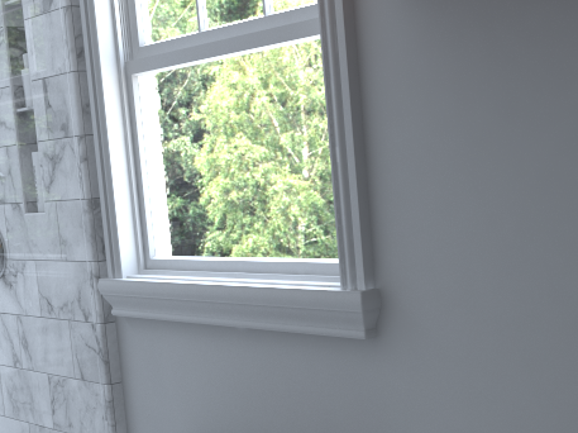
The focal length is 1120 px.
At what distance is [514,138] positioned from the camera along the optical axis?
186cm

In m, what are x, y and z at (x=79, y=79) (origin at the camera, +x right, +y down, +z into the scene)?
(-0.53, -0.35, 2.93)

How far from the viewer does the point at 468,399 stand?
1994 mm

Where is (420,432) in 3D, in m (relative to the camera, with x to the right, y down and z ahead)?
(0.25, 0.41, 2.10)

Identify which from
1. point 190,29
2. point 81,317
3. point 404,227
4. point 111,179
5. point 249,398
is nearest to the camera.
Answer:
point 404,227

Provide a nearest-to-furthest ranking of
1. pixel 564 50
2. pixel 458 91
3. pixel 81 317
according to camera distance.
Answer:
pixel 564 50 < pixel 458 91 < pixel 81 317

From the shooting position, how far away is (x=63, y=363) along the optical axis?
5.51m

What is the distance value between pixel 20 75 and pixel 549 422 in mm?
4908

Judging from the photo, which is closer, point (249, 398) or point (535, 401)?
point (535, 401)

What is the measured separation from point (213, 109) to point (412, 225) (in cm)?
1256

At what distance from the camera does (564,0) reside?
1.76 m

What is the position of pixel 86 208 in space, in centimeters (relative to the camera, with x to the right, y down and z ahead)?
(-52, -2, 294)

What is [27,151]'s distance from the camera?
238 inches

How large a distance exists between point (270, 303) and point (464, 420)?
1.76ft

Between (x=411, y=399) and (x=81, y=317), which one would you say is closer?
(x=411, y=399)

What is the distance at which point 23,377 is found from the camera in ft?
18.1

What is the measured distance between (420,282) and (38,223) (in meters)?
4.03

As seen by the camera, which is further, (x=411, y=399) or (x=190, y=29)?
(x=190, y=29)

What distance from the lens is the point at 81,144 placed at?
115 inches

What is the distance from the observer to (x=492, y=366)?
1941 mm

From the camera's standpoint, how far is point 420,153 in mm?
2036

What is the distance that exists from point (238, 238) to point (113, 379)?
1128 cm

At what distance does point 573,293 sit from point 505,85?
364 millimetres
